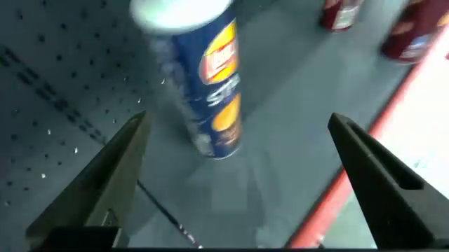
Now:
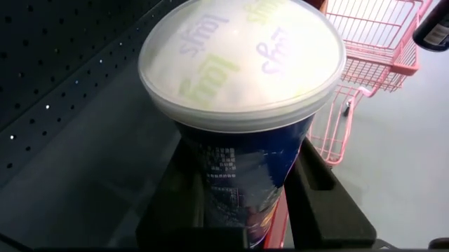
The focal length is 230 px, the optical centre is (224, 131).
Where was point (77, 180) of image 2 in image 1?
[169, 134]
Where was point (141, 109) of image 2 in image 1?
hidden
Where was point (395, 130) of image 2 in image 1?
out of view
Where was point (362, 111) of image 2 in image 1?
out of view
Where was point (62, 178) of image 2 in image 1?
[160, 129]
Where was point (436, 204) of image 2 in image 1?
out of view
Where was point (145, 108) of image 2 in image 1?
hidden
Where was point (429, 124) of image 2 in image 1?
out of view
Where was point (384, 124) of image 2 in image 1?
out of view
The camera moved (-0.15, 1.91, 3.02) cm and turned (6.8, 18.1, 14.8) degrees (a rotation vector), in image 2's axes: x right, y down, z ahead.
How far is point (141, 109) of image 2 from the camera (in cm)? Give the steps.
Match in image 1: hidden, so can't triangulate
Estimated depth ≈ 34.1 cm
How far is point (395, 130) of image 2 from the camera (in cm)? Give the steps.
Match in image 1: out of view, so can't triangulate
Estimated depth ≈ 135.4 cm
